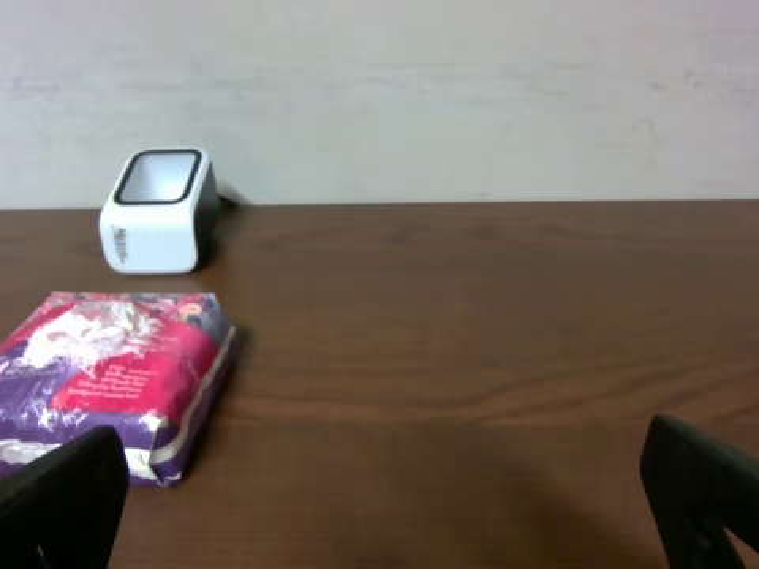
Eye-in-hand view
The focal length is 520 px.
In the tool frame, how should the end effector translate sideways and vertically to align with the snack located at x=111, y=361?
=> left by 14.5 centimeters and down by 8.4 centimeters
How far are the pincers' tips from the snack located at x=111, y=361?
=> 23.3 centimeters
